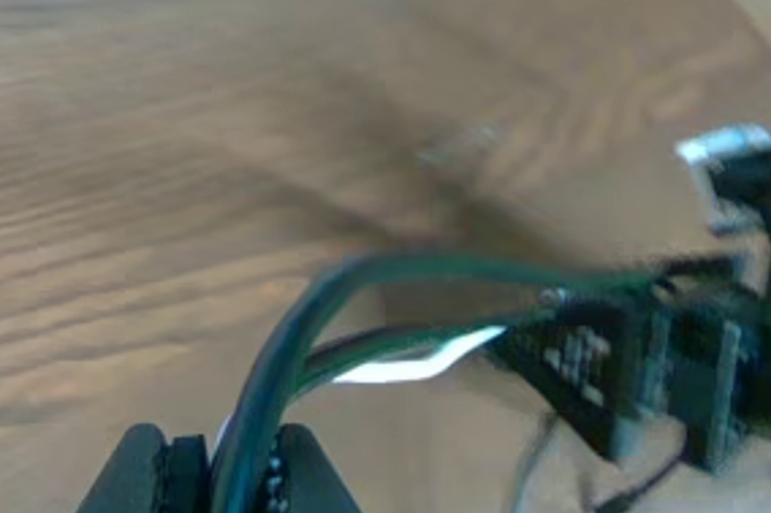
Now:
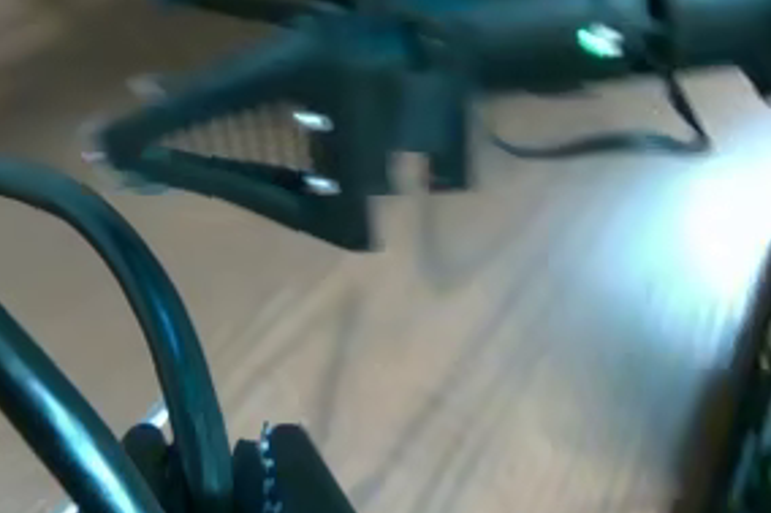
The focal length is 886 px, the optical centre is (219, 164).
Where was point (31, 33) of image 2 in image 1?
[346, 242]
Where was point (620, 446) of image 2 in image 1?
out of view
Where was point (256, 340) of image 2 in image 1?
out of view
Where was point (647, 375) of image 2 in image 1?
out of view
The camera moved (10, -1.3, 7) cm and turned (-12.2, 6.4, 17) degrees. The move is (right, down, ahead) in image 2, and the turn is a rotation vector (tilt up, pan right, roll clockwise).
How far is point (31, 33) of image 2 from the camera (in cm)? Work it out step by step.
Same point in image 1: (346, 242)
Lens distortion: small
Without the rotation = (346, 242) rotated by (12.2, -6.4, -17) degrees = (237, 29)
Shift in x = 237 - 31 = 206 px
Pixels from centre = 237 - 219 = 18 px
Depth = (focal length * move right - pixels from centre * move ahead) / shift = (886 * 10 - 18 * 7) / 206 = (8860 - 126) / 206 = 8734 / 206 = 42.4 cm
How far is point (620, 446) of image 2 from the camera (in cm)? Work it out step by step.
Same point in image 1: out of view, so can't triangulate
Depth by eye ≈ 44.1 cm
